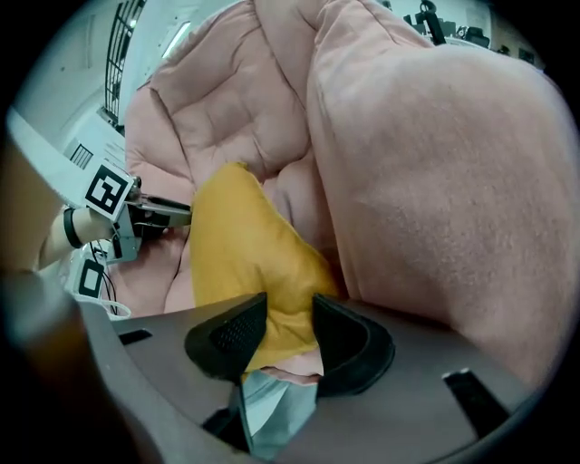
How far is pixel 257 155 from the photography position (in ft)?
0.955

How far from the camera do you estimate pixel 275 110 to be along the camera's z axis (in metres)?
0.232

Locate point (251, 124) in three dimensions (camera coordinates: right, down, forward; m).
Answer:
(-0.090, -0.248, 0.270)

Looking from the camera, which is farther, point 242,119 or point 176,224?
point 242,119

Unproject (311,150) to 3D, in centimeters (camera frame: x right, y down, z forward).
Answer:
(4.3, -15.8, 25.0)

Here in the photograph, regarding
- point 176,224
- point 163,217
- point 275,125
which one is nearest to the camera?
point 163,217

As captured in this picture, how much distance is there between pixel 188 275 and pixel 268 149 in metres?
0.335

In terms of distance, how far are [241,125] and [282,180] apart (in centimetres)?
18.8

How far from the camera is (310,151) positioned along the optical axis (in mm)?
252

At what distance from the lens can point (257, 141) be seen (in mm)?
278

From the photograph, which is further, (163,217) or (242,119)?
(242,119)

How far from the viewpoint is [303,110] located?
0.218m

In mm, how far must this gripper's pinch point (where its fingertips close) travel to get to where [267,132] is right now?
309

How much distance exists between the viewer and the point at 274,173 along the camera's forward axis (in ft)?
1.021

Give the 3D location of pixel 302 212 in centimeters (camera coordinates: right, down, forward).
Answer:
(2.0, -2.7, 21.5)

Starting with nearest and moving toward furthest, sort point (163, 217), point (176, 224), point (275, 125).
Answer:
1. point (163, 217)
2. point (176, 224)
3. point (275, 125)

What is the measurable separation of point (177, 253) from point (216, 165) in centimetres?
24.8

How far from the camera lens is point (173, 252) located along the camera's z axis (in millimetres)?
271

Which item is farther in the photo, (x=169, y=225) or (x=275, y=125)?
(x=275, y=125)

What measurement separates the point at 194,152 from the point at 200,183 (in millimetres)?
93

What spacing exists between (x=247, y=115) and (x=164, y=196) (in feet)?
0.971

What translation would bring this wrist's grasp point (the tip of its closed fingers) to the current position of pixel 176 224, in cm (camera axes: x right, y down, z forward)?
(-19.6, -6.3, 9.7)

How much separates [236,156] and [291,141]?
0.471 feet

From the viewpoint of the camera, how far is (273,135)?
259 mm

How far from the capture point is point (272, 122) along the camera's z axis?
0.248m
